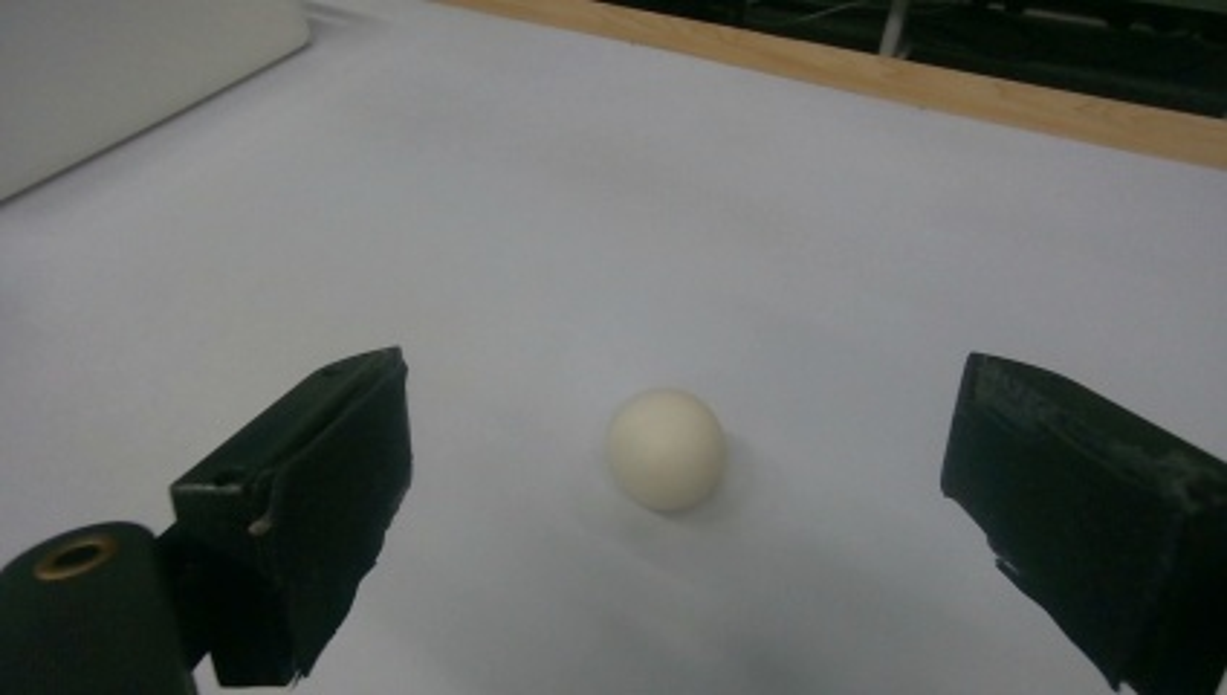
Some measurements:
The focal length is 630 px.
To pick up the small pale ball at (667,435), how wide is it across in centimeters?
That'd be about 3.9 cm.

